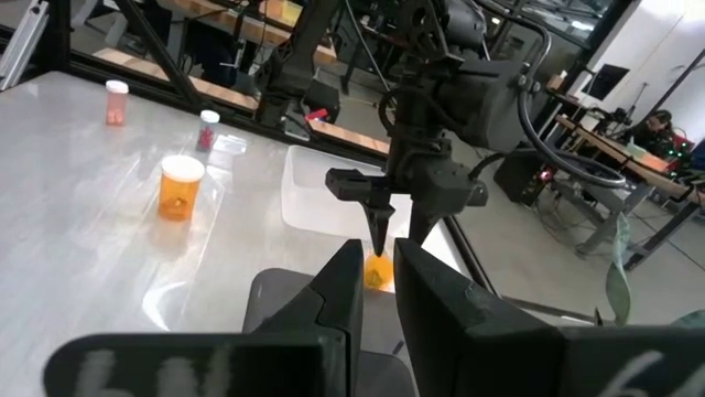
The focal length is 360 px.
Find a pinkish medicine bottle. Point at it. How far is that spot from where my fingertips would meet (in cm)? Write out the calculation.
Where the fingertips would meet: pixel (384, 259), depth ~ 10.9 cm
Pinkish medicine bottle: pixel (116, 87), depth ~ 49.6 cm
Ahead = object depth - fingertip depth = 49.6 - 10.9 = 38.7 cm
Right of the fingertips ~ -33.6 cm
Down from the fingertips ~ -17.2 cm
Total distance = sqrt(ahead**2 + right**2 + down**2) = sqrt(38.7**2 + (-33.6)**2 + (-17.2)**2) = 54.1 cm
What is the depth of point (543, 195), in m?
3.576
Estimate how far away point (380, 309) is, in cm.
34.1
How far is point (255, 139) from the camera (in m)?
0.652
